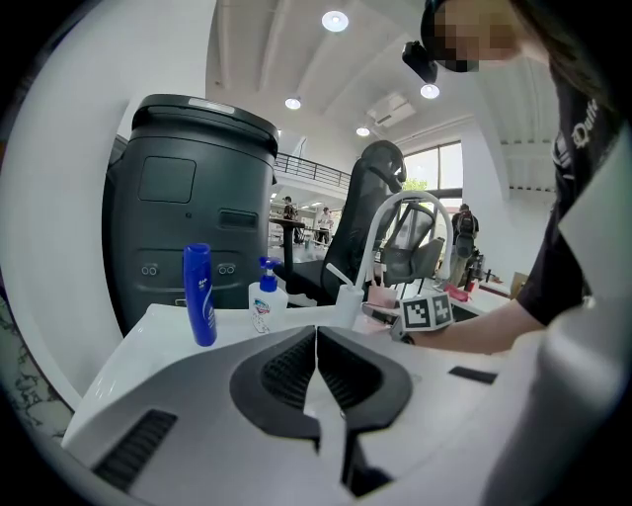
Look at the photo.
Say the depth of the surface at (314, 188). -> 528.5 cm
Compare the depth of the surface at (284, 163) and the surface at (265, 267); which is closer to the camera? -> the surface at (265, 267)
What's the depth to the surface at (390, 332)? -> 28.0 cm
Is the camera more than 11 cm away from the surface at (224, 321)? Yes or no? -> yes
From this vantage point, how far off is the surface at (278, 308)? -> 24.1 cm
